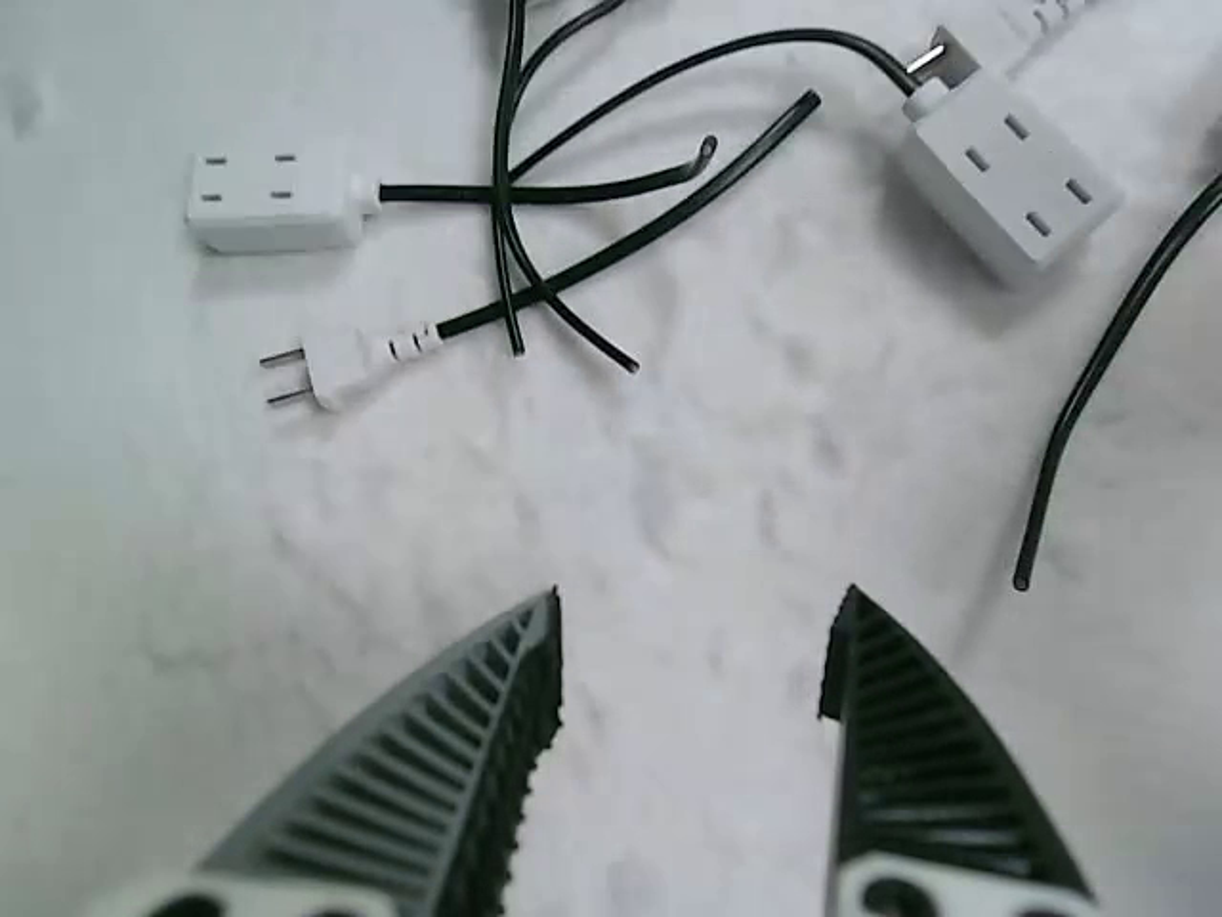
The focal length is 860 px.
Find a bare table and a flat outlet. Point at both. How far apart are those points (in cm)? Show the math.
Bare table: pixel (766, 480), depth ~ 22.8 cm
Flat outlet: pixel (270, 203), depth ~ 25.2 cm
Offset in the image plane ~ 16.2 cm
Depth offset = 25.2 - 22.8 = 2.4 cm
Total distance = sqrt(offset in the image plane**2 + depth offset**2) = sqrt(16.2**2 + 2.4**2) = 16.4 cm
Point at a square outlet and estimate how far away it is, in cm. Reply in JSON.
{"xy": [1007, 180], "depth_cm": 21.0}
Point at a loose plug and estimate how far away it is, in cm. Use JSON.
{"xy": [327, 367], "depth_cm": 24.8}
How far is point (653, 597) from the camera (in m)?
0.228
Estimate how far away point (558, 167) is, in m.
0.259
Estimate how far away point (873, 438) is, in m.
0.225
